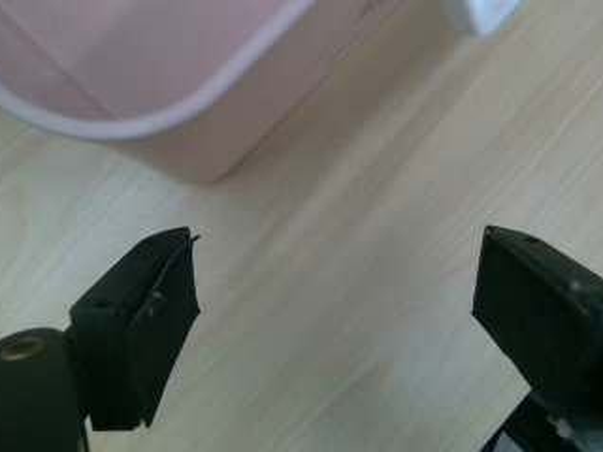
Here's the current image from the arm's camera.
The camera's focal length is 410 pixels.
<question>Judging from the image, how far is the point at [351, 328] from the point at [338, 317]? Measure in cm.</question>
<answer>About 0.9 centimetres</answer>
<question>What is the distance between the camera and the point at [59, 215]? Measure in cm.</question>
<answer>About 18.0 centimetres</answer>
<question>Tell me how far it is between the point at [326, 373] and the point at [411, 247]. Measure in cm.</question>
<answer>About 7.6 centimetres</answer>
